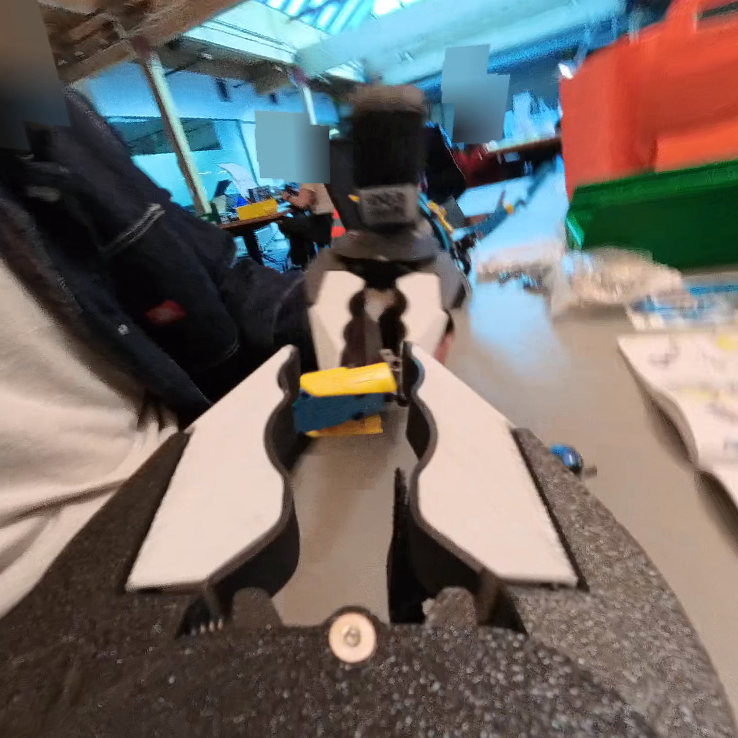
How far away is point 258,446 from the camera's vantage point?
87mm

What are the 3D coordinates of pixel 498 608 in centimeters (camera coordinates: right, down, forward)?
(2.1, 3.9, 6.2)

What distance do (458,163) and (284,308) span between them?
3056 millimetres

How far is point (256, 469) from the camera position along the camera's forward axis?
0.264 ft

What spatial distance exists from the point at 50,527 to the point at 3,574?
40mm

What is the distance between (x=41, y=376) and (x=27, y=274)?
0.275 feet

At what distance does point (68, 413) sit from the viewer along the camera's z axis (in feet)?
1.082

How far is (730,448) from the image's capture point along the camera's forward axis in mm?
242

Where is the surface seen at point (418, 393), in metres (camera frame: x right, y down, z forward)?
(0.013, 0.007, 0.106)

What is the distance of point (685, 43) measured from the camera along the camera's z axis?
1.882ft

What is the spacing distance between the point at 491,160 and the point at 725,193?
2.877 meters

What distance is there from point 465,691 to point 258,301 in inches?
18.27

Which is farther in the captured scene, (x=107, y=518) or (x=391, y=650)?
(x=107, y=518)

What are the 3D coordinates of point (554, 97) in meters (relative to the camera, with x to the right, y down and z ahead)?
(2.237, -3.280, 4.995)

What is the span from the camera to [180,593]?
58 mm

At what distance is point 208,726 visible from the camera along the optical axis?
41 mm

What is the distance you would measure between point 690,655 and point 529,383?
0.331m

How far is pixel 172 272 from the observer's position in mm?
392

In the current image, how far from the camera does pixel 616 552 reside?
0.066 meters
